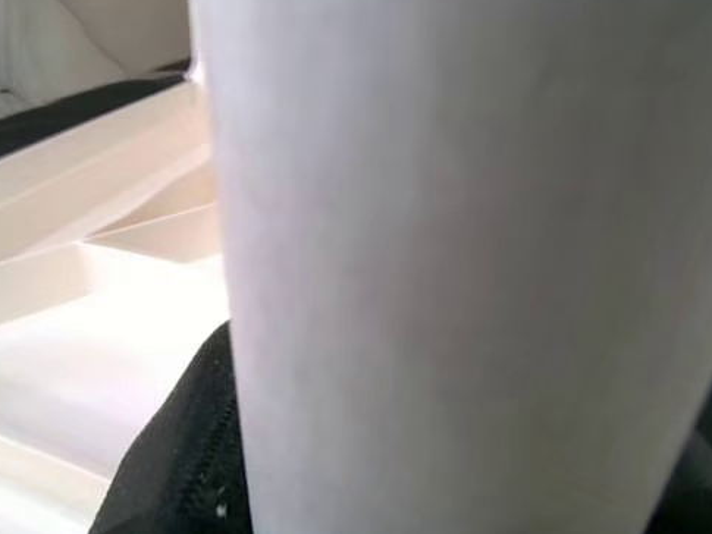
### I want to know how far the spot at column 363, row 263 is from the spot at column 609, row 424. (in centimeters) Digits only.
2.9

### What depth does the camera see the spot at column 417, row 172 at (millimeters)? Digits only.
44

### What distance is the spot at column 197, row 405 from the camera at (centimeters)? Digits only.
6.7

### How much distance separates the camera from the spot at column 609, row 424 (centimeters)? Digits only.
5.6

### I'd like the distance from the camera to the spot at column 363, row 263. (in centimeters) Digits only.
4.9

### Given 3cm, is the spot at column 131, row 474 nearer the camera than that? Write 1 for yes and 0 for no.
0

